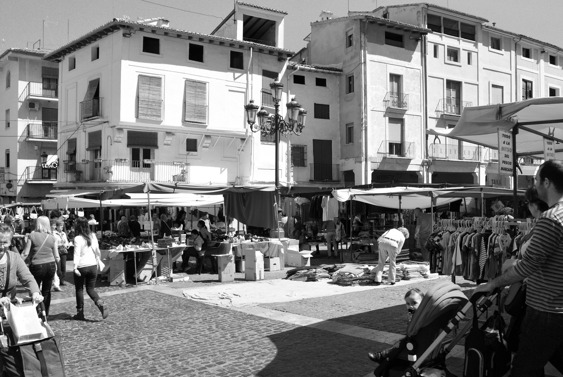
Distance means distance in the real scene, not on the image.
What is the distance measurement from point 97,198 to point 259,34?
19756 millimetres

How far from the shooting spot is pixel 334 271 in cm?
1296

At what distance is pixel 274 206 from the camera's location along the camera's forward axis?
15816mm

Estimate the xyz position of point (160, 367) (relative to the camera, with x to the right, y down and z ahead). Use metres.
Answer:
(-1.37, 2.02, 5.77)

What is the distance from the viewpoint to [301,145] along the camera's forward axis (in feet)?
102

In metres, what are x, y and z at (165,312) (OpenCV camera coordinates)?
(-2.02, 2.15, 8.92)

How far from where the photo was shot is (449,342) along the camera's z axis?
4.52m

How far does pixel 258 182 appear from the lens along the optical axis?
2973cm

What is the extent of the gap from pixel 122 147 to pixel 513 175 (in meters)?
23.3

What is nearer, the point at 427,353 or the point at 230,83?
the point at 427,353

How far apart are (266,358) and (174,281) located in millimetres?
7088

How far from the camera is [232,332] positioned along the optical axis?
24.1ft

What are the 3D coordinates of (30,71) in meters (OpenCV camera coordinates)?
(-18.04, -8.38, 36.60)

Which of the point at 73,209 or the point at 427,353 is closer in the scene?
the point at 427,353

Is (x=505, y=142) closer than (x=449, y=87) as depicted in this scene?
Yes

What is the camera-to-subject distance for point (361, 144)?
3008 centimetres

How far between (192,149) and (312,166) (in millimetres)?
7348

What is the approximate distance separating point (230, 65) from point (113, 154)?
8379 mm

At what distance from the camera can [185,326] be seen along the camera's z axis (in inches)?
306

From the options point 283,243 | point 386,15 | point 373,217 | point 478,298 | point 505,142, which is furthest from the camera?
point 386,15

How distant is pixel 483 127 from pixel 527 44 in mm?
33999

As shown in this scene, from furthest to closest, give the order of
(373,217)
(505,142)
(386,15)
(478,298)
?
(386,15), (373,217), (505,142), (478,298)

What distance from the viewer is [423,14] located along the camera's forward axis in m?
31.3
